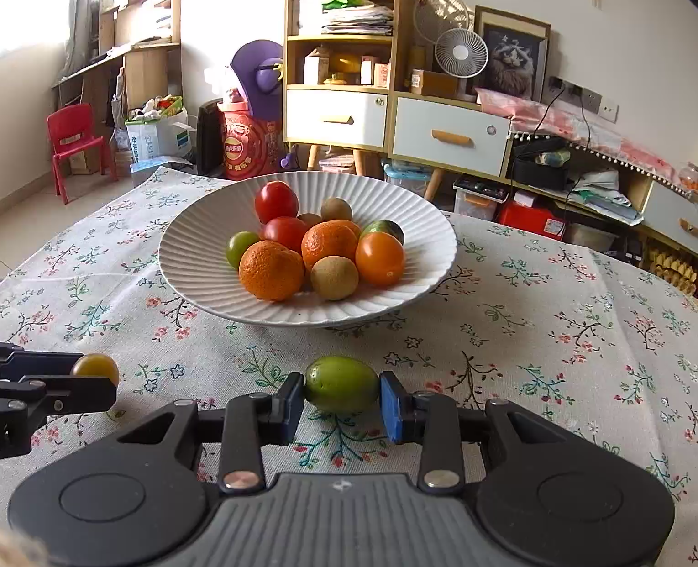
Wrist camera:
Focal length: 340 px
Operator: Tell me the distance from the viewpoint to point 401,198. Tell me briefly.
Robot: It's 28.6 centimeters away.
Operator: How much deeper does point 252,119 sit in the image than point 421,37? Tell me briefly.
Robot: Depth difference is 23.0 centimeters.
Operator: distance from camera to point 265,69? Tell me briefly.
Robot: About 105.2 centimeters.
Operator: Report the point-to-point distance between point 144,382 and point 265,69. Tell me briefly.
Robot: Roughly 124.5 centimeters in a straight line.
Operator: Between point 144,382 and point 191,319, which is nearer the lens? Tell me briefly.
Robot: Point 144,382.
Operator: Give the depth of point 260,417 relative to the camera. Tell me briefly.
Robot: Approximately 9.2 centimeters.
